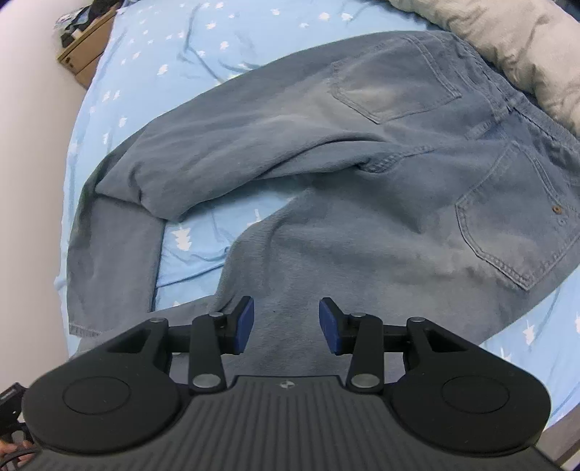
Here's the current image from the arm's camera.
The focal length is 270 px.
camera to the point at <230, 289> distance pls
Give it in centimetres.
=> It's about 26.4 cm away.
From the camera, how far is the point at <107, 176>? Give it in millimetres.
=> I'd say 329 mm.
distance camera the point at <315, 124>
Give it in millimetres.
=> Depth: 293 mm.
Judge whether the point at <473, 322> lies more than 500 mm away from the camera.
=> nope
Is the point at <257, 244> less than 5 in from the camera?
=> nope
